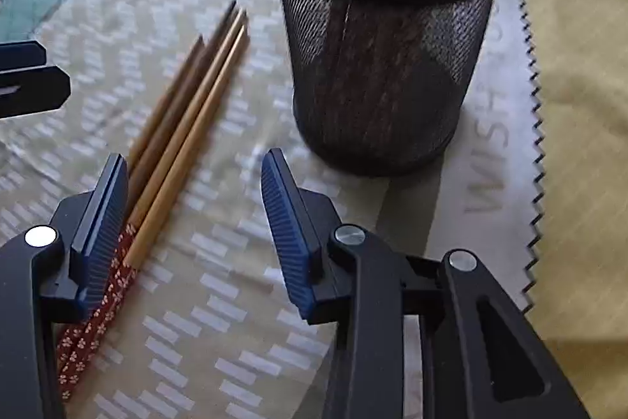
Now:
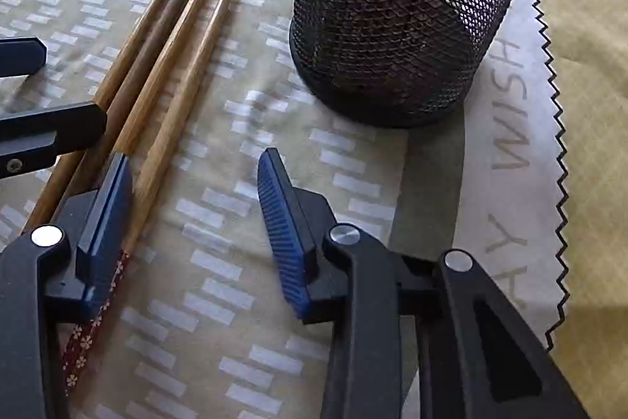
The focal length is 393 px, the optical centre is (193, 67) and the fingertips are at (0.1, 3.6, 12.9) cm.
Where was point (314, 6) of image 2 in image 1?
[308, 75]
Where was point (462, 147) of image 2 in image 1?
[436, 194]
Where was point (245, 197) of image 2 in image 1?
[246, 232]
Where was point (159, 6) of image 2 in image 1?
[186, 70]
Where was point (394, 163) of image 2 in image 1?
[372, 209]
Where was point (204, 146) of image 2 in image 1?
[215, 191]
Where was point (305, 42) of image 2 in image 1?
[302, 103]
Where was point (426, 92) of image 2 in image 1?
[402, 146]
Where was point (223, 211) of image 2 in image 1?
[227, 243]
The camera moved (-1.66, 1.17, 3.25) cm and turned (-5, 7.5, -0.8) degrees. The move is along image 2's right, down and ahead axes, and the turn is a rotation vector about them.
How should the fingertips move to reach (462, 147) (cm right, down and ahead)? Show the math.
Same point in image 1: (436, 194)
Lens distortion: noticeable, but triangulation still works here
Without the rotation = (436, 194) rotated by (5, -7.5, 0.8) degrees = (364, 153)
Parallax in x = 364 − 462 = -98 px
Pixels from centre = 364 − 193 = 171 px
Depth = (focal length × move right − pixels from centre × move ahead) ÷ parallax = (393 × (-1.66) − 171 × 3.25) ÷ (-98) = (-652.38 − 555.75) ÷ (-98) = -1208.13 ÷ (-98) = 12.3 cm
Right of the camera ≈ 10.4 cm
Down from the camera ≈ 3.1 cm
Offset = (right, down, depth) − fingertips = (10.4, 3.1, 12.3) − (0.1, 3.6, 12.9) = (10.3, -0.5, -0.6) cm
Between the fingers? no
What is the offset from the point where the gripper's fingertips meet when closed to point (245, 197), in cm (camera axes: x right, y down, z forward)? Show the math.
Same point in image 1: (246, 232)
Lens distortion: small
Without the rotation = (246, 232) rotated by (5, -7.5, 0.8) degrees = (191, 192)
Parallax in x = 191 − 245 = -54 px
Pixels from centre = 191 − 193 = -2 px
Depth = (focal length × move right − pixels from centre × move ahead) ÷ parallax = (393 × (-1.66) − (-2) × 3.25) ÷ (-54) = (-652.38 − (-6.5)) ÷ (-54) = -645.88 ÷ (-54) = 12.0 cm
Right of the camera ≈ 1.7 cm
Down from the camera ≈ 4.2 cm
Offset = (right, down, depth) − fingertips = (1.7, 4.2, 12.0) − (0.1, 3.6, 12.9) = (1.6, 0.6, -0.9) cm
Between the fingers? yes
